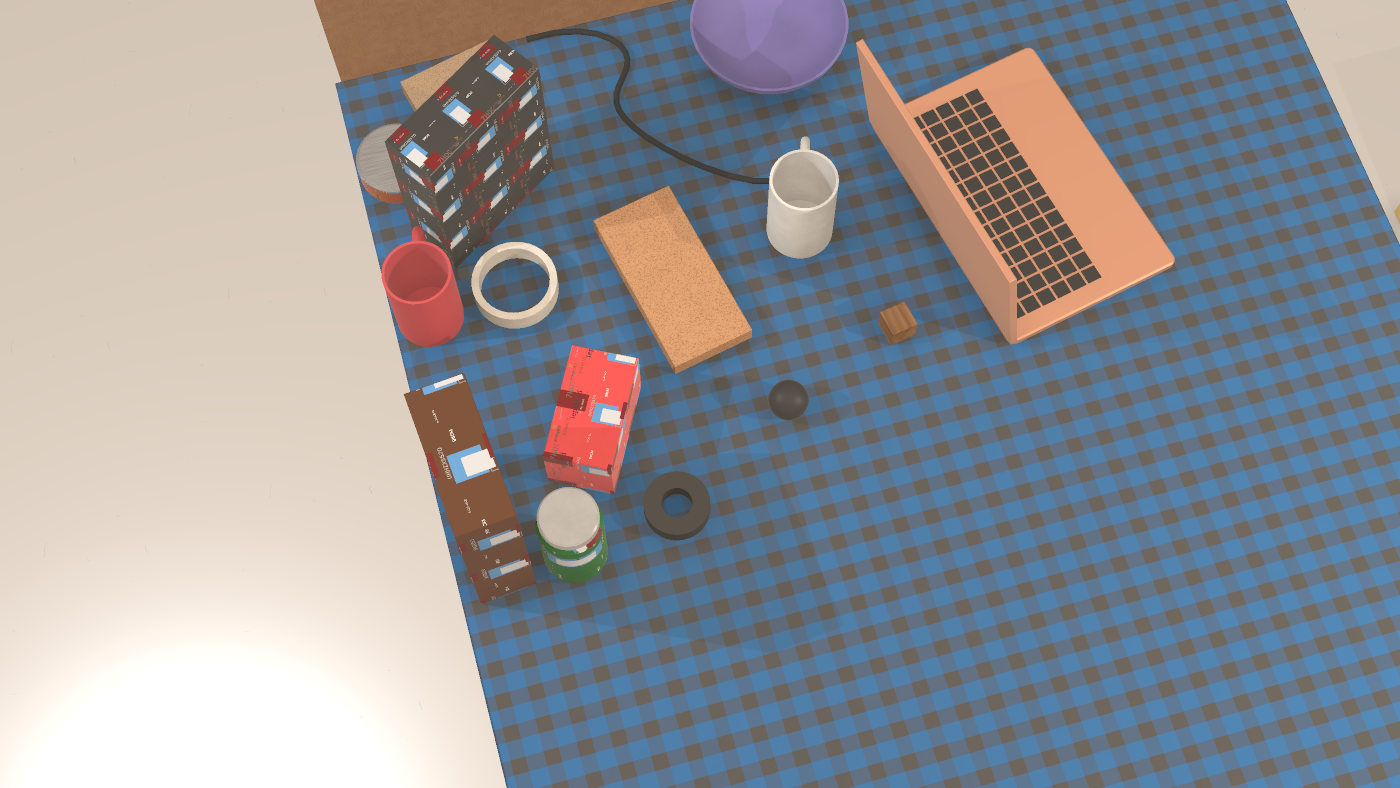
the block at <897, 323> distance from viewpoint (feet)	6.7
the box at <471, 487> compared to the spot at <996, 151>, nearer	box at <471, 487>
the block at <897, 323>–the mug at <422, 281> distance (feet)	1.7
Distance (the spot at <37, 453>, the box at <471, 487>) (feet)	4.8
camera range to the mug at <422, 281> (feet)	6.8
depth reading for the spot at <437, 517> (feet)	9.7
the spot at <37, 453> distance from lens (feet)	9.8
